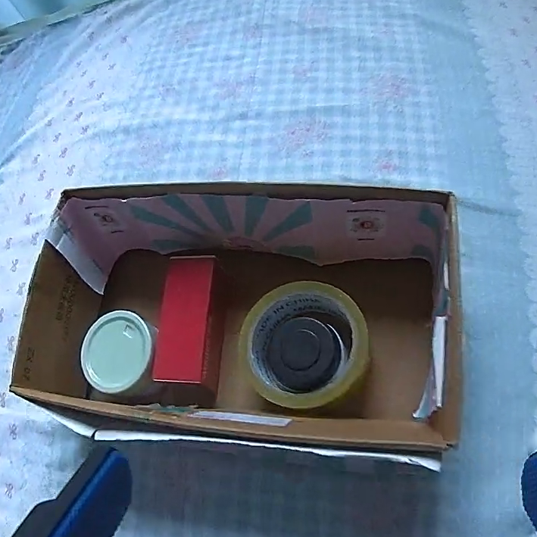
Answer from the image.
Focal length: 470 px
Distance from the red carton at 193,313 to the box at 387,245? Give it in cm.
about 15.9 centimeters
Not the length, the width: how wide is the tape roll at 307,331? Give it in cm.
about 9.1 centimeters
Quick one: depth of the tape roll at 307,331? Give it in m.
about 0.327 meters
